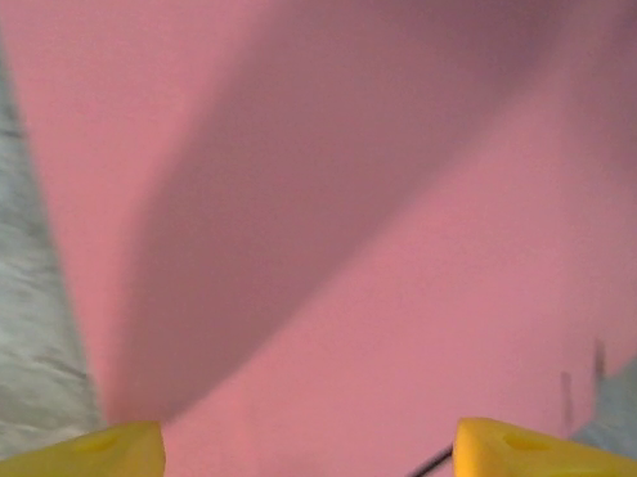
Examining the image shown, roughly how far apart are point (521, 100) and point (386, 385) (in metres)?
0.099

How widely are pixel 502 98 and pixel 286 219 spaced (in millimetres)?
85

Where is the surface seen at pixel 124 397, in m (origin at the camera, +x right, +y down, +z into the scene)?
(-0.039, 0.032, 0.098)

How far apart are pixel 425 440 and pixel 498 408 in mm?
38

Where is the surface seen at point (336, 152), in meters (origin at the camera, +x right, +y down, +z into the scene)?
(0.004, -0.021, 0.123)

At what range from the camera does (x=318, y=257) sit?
123mm

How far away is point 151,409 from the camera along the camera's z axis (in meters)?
0.102

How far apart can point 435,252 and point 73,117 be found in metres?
0.101

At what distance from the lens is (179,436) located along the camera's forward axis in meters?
0.106

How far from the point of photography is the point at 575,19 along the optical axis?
17.6 cm

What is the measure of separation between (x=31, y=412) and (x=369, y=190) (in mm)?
89

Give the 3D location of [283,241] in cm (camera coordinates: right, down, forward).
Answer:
(-0.8, 0.1, 11.7)

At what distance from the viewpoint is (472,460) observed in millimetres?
83

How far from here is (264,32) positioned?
0.107m

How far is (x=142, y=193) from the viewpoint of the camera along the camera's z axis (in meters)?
0.096

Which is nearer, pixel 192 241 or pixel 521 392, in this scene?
pixel 192 241

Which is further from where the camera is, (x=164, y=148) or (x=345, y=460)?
(x=345, y=460)

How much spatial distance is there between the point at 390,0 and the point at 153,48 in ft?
0.207

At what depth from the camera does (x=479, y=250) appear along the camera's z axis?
161 millimetres

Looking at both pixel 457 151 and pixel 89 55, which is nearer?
pixel 89 55

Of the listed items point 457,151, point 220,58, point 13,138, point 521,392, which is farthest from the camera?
point 521,392

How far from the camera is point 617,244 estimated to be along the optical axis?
21.7 centimetres

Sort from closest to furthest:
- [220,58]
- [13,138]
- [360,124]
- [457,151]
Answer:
[13,138]
[220,58]
[360,124]
[457,151]
